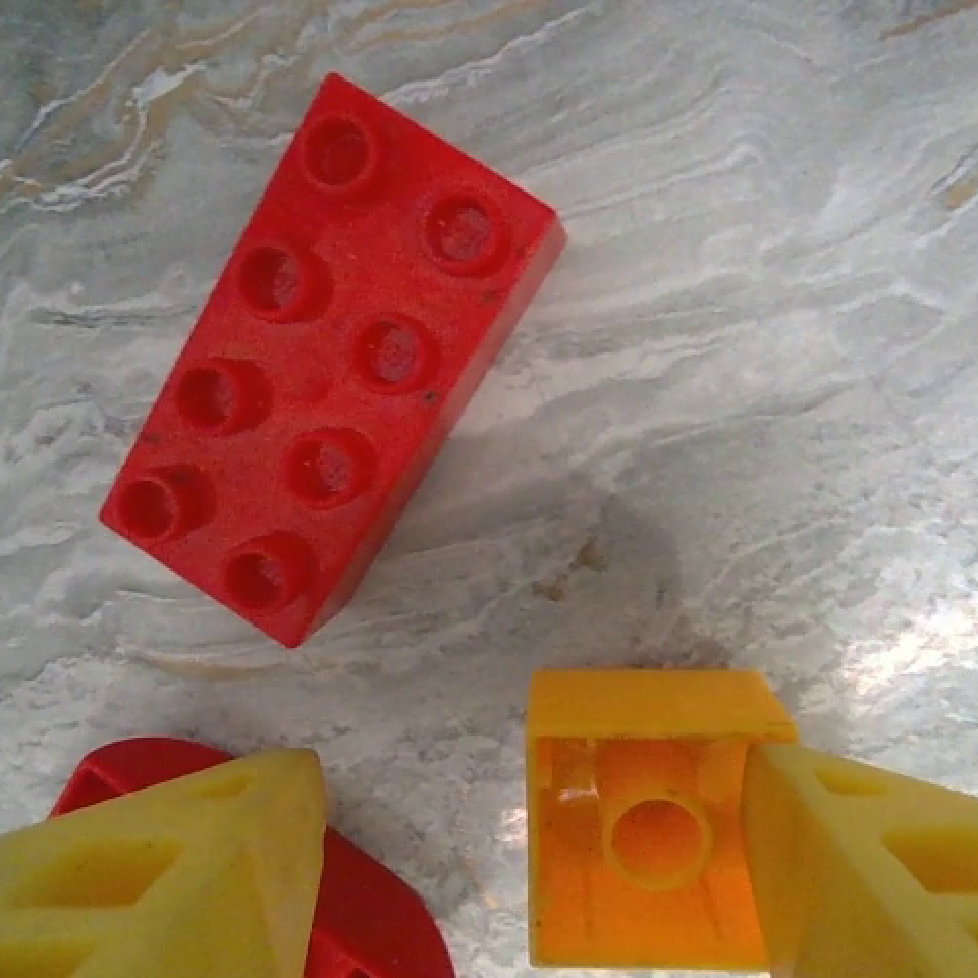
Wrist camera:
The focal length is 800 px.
(1) Does a band rising from the image's bottom edge touch the orange lego seen at (650, 846) before it touches the red lego seen at (329, 359)?
Solution: yes
(2) Rotate the picture so its left edge becomes the top. Is the orange lego seen at (650, 846) now above or below the red lego seen at (329, 359)?
Solution: below
(3) If the orange lego seen at (650, 846) were nudged slightly to the left in the image, would the gap between it and the red lego seen at (329, 359) in the photo shrink?
Solution: yes
(4) In a y-up frame laid over the photo, is the y component of the offset vector from the orange lego seen at (650, 846) toward the red lego seen at (329, 359) negative or positive?
Solution: positive
